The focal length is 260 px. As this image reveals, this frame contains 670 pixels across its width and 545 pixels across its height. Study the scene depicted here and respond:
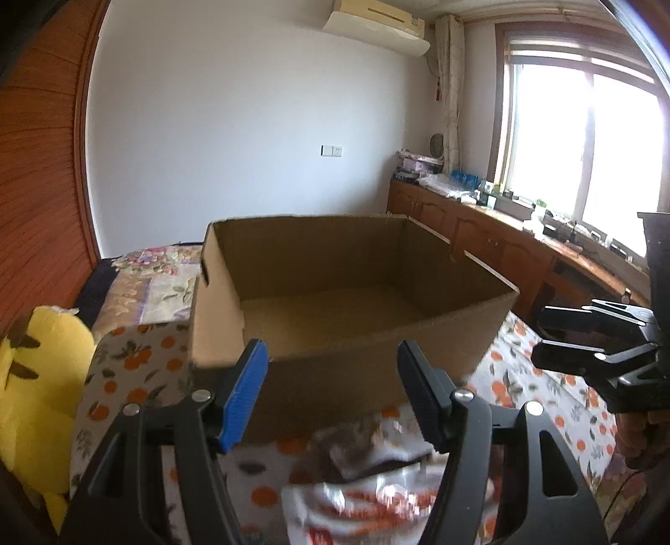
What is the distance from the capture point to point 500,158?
150.2 centimetres

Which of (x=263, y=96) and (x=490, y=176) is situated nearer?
(x=263, y=96)

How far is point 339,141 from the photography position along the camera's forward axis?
1.845 meters

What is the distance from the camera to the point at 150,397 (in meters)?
0.201

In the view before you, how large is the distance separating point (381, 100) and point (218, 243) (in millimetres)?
2111

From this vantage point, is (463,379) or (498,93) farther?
(498,93)

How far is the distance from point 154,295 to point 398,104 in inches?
88.17

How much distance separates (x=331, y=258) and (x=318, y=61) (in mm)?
1911

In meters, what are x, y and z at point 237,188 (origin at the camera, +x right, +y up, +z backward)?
(-0.714, 0.661, -1.745)

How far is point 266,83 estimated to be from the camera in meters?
1.412

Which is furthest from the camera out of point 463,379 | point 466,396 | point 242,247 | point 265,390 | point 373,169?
point 373,169

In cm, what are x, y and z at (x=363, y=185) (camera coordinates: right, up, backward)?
(25.7, 79.4, -211.3)

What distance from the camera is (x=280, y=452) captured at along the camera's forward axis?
18.5 cm

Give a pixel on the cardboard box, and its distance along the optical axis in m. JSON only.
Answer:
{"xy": [360, 294], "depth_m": 0.419}

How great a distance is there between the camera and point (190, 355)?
124 mm

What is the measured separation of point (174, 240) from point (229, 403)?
208.5 centimetres

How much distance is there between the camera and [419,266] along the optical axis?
0.385 meters

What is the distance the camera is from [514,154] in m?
1.464
